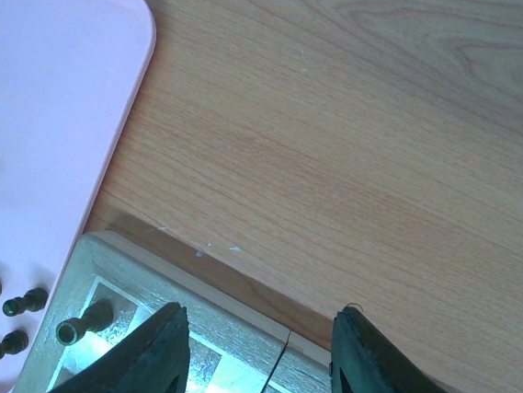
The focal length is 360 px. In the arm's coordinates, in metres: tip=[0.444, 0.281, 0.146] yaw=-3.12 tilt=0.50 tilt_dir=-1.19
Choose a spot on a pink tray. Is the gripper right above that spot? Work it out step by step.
Pink tray: at (39, 115)
Going straight down, the gripper lands at: (304, 256)
Error right in the image ≈ -0.190 m
Error up in the image ≈ 0.094 m
Image right, in the arm's axes = (cos(yaw), sin(yaw)) = (cos(-3.12), sin(-3.12)) = (-1.000, -0.022)
Image up, in the arm's axes = (-sin(yaw), cos(yaw)) = (0.022, -1.000)
Move = error right × image right + error up × image up = -0.190 × (-1.000, -0.022) + 0.094 × (0.022, -1.000) = (0.192, -0.090) m
New position = tip + move = (0.444, 0.281) + (0.192, -0.090) = (0.636, 0.191) m
Distance to move = √(0.192² + (-0.090)²) = 0.212 m
Lined up (within 0.02 m)? 0.212 ≥ 0.02, so no
